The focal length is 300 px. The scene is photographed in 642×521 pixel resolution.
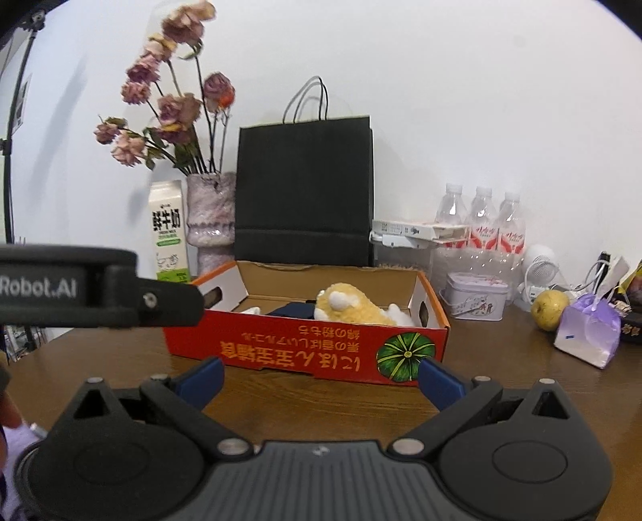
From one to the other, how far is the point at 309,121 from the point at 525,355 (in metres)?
0.510

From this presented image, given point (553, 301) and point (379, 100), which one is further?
point (379, 100)

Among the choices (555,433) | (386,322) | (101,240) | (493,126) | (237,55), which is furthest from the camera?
(101,240)

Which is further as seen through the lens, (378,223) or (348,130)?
(378,223)

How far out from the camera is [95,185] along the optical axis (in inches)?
30.09

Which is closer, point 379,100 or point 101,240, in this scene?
point 379,100

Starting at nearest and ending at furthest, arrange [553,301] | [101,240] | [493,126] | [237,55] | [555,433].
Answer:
[555,433] → [553,301] → [493,126] → [237,55] → [101,240]

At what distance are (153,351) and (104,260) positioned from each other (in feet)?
1.172

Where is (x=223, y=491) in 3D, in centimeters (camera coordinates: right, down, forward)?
(-1.7, 3.5, 4.1)

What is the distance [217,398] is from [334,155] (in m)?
0.407

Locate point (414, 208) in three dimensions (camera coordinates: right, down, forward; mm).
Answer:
(187, -165, 572)

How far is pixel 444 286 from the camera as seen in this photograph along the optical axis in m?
0.542

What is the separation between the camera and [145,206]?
732mm

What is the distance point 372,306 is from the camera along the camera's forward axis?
322 millimetres

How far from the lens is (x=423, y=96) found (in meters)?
0.492

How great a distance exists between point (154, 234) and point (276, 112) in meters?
0.372

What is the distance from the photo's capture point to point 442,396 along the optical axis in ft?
0.351

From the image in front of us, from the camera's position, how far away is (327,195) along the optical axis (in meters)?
0.492

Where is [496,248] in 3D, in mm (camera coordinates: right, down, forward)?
(334, -78, 499)

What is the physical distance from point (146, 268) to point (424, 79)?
0.890m

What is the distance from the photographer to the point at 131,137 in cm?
44.1

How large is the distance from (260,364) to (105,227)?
870mm

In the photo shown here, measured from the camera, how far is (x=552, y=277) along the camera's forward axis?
46.2 cm
